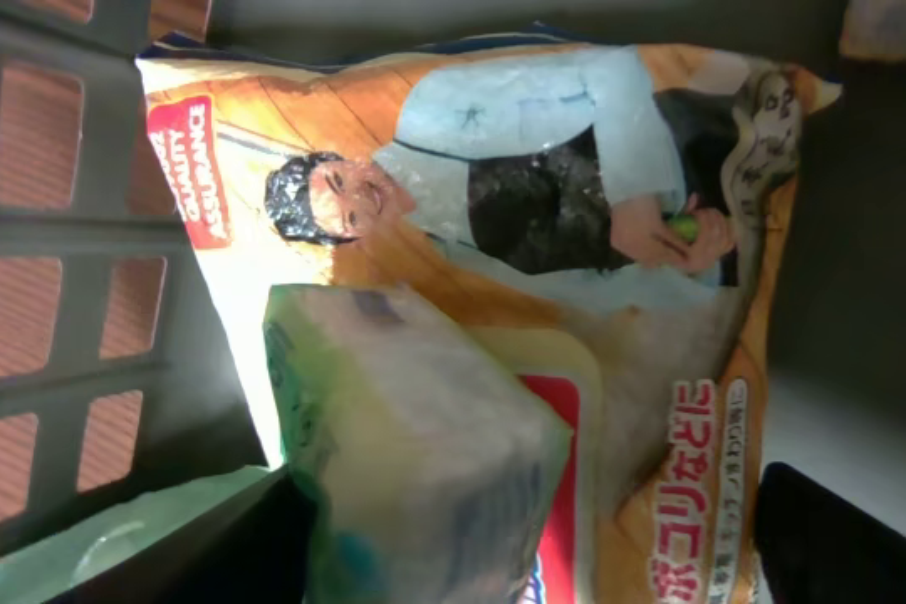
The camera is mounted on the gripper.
I'm aiming for the mint-green crinkled plastic packet at <428, 445>: left or right from here? Tell me briefly.
Answer:
Left, as far as I can tell.
How much up-down offset separates the mint-green crinkled plastic packet at <428, 445> from the TCP's approach line in the tool frame? Answer in a sentence.
Answer:
It's 0.025 m up.
What horizontal-and-vertical displacement aligns the gripper with the yellow foil snack bag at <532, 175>? Answer in a sentence.
Answer:
Move 0.001 m right and 0.052 m up.
How far ahead of the fingertips, along the gripper's axis, is the yellow foil snack bag? Tell me briefly.
Answer:
0.017 m more.
